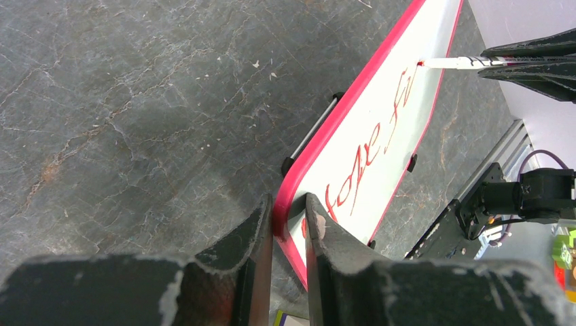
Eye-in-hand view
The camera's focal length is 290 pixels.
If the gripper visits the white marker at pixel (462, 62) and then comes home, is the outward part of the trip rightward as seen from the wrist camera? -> Yes
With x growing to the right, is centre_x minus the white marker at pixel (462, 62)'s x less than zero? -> Yes
